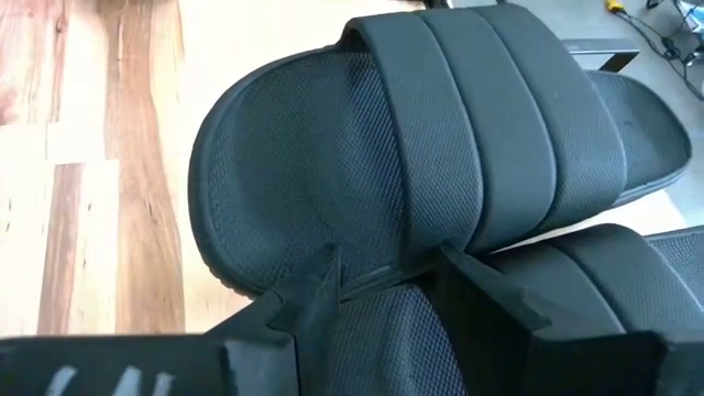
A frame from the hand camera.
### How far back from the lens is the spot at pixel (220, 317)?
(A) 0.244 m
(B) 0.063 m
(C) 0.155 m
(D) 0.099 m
(A) 0.244 m

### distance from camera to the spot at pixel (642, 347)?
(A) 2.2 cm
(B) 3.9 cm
(B) 3.9 cm

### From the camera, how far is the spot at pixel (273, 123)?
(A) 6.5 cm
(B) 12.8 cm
(B) 12.8 cm

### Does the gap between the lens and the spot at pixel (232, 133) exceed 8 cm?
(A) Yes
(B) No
(A) Yes

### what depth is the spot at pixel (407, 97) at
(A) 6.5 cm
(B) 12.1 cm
(B) 12.1 cm

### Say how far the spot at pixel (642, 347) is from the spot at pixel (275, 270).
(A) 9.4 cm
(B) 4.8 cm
(A) 9.4 cm

